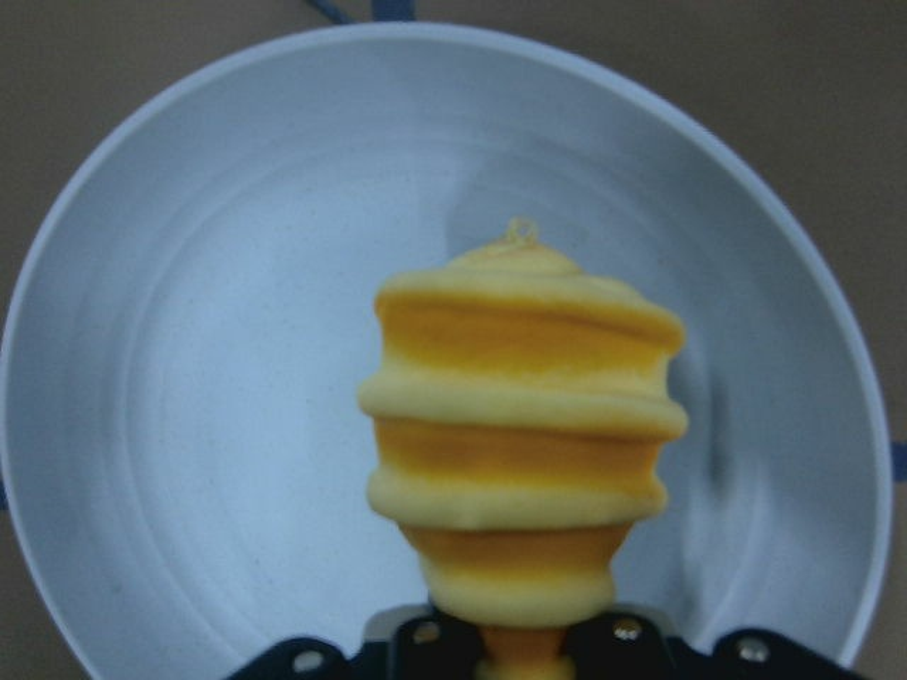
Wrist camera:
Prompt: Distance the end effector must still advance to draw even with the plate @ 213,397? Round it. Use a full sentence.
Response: Moving straight along its axis, the tool tip reaches the level of the plate @ 213,397 after 3 centimetres.

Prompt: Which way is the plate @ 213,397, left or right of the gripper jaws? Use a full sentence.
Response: To bring the tool in line with the plate @ 213,397, nudge it left.

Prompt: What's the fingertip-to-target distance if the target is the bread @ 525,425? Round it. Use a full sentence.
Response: The gap between the jaw tips and the bread @ 525,425 is about 7 centimetres.

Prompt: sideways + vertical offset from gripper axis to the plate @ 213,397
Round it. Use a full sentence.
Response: To center the plate @ 213,397 on the tool axis, the gripper moves 8 centimetres left and 4 centimetres up.

